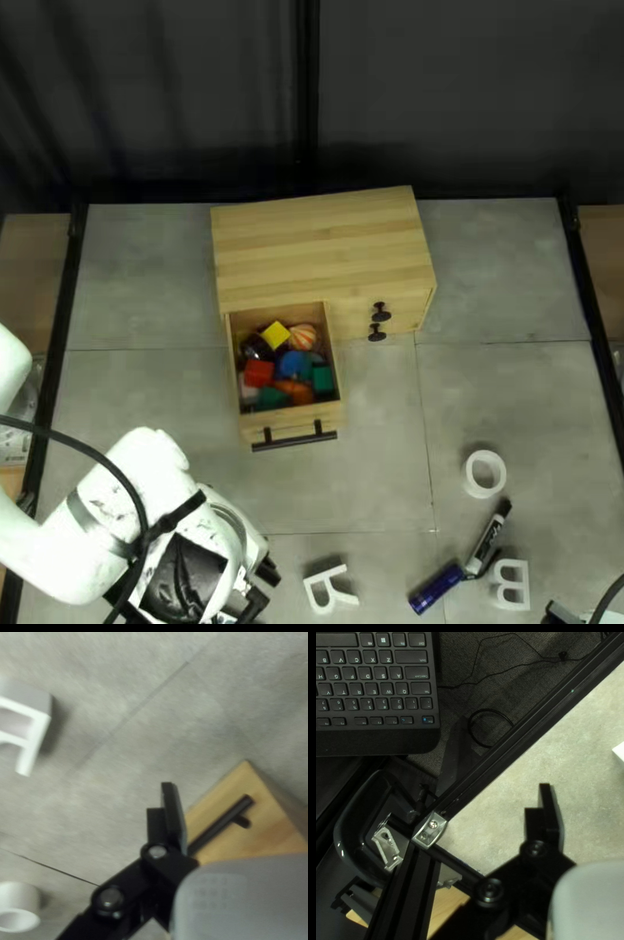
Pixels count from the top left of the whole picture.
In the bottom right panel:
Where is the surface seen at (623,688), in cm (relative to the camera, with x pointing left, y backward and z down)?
(-13.0, -24.5, -8.3)

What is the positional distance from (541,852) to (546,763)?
0.619 feet

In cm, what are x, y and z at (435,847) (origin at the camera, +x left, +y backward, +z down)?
(3.5, -32.8, 6.5)

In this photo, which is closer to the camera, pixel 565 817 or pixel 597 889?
pixel 597 889

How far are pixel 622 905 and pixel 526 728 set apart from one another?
22.1 cm

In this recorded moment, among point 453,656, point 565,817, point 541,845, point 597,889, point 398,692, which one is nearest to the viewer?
point 597,889

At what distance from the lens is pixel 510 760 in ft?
0.924

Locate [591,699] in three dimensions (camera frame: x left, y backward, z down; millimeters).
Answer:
(-104, -250, -74)

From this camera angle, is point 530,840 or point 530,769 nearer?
point 530,840

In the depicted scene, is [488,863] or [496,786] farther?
[488,863]

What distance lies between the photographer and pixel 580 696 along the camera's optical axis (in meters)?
0.252

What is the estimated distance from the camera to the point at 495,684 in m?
1.182

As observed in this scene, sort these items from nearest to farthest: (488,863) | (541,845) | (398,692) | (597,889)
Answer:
(597,889) → (541,845) → (488,863) → (398,692)

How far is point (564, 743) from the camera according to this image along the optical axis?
27.1 centimetres

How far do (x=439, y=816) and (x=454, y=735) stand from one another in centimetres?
83.5

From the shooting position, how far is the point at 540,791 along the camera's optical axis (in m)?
0.135

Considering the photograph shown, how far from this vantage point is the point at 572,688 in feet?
0.832

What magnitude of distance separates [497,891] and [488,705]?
118.1cm

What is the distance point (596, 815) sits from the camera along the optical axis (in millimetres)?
306

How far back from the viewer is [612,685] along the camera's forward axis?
0.244 metres

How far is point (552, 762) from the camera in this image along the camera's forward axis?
27.9 centimetres

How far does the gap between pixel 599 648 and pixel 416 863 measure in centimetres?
25.4

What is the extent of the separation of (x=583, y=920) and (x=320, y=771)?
729mm
